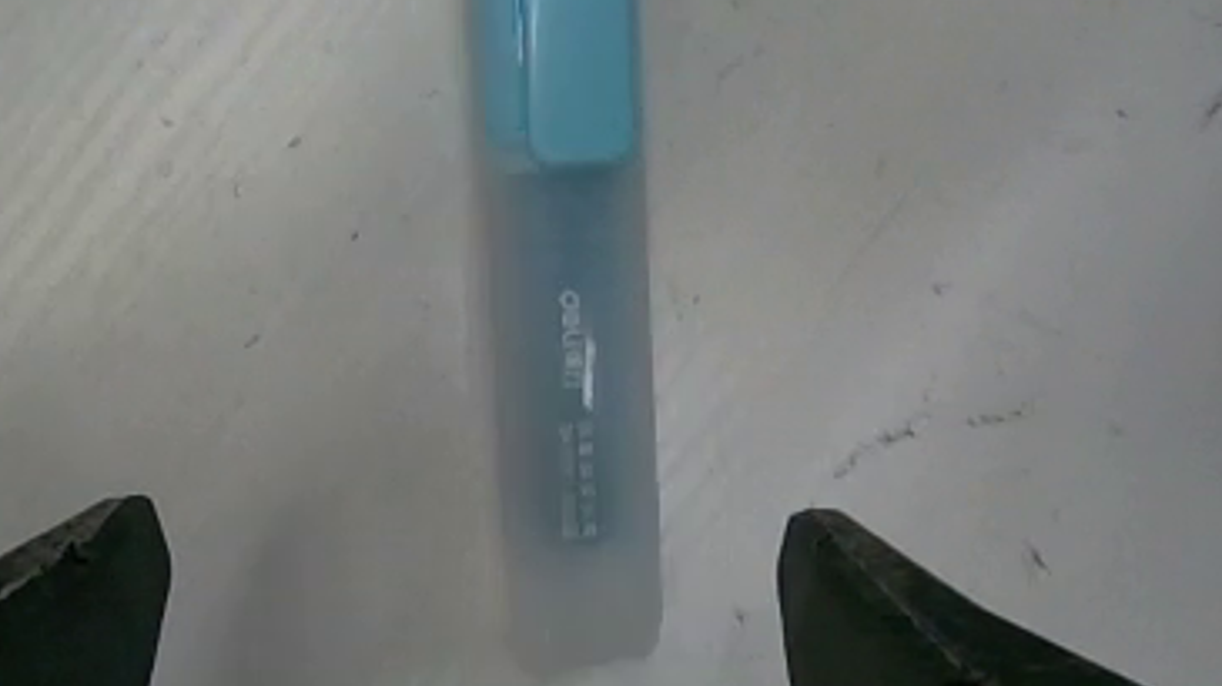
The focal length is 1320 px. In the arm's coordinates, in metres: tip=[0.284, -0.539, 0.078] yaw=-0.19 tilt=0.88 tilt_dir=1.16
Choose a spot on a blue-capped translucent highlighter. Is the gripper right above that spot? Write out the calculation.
Blue-capped translucent highlighter: pixel (567, 309)
Going straight down, the gripper lands at: (397, 488)
Error right in the picture: about 0.021 m
Error up in the picture: about 0.027 m
Picture right, in the arm's axes = (cos(yaw), sin(yaw)) = (cos(-0.19), sin(-0.19)) = (0.982, -0.189)
Picture up, in the arm's axes = (-sin(yaw), cos(yaw)) = (0.189, 0.982)
Move = error right * picture right + error up * picture up = 0.021 * (0.982, -0.189) + 0.027 * (0.189, 0.982) = (0.026, 0.023) m
New position = tip + move = (0.284, -0.539) + (0.026, 0.023) = (0.310, -0.516) m
Distance to move = sqrt(0.026^2 + 0.023^2) = 0.035 m
Lined up (within 0.02 m)? 0.035 >= 0.02, so no
